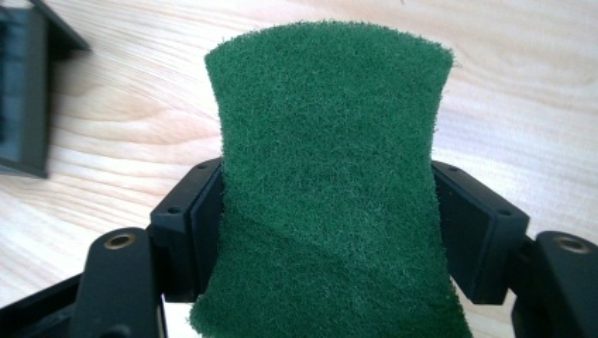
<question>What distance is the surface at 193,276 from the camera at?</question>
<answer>Looks like 7.1 centimetres.</answer>
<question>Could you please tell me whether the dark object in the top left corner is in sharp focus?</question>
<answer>No, it's blurry.</answer>
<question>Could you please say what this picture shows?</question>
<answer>A black gripper's jaws are on either side of a green, fibrous scouring pad above a light wood-grain surface, with part of a dark object at the left edge.</answer>
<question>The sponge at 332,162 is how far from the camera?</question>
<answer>8.0 centimetres, roughly.</answer>
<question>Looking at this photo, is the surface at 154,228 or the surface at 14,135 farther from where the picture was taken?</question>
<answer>The surface at 14,135 is further away.</answer>
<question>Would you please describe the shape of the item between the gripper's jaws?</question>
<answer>It is roughly rectangular, with sides that curve inward and a gently rounded top edge.</answer>
